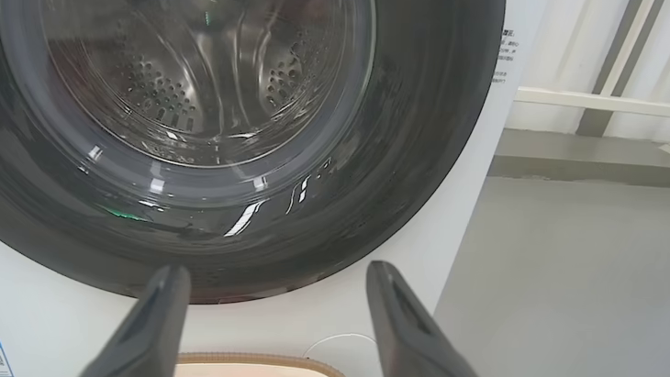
Check if the surface at (x=658, y=348) is closer to camera than the surface at (x=577, y=89). Reply YES or NO. YES.
Guess how far the surface at (x=565, y=79) is from the lens. 1.55 metres.
distance from camera to the surface at (x=621, y=18)? 1.47 metres.
I need to know if the surface at (x=58, y=126) is closer than 0.6 metres to the camera. Reply YES or NO. YES.
